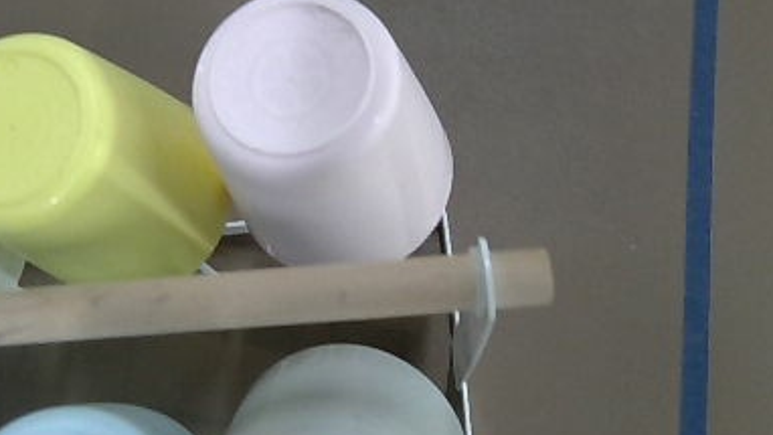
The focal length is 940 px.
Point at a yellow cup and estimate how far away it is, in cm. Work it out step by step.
Location: (57, 150)
Endpoints: (27, 256), (130, 75)
Apparent size = sqrt((130 - 27)^2 + (256 - 75)^2) = 208 px
Physical size ≈ 6.0 cm
Distance = focal length * physical size / apparent size = 940 * 6.0 / 208 = 27.1 cm
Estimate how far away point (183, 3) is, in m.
0.435
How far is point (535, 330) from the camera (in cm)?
38.1
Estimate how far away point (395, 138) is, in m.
0.256
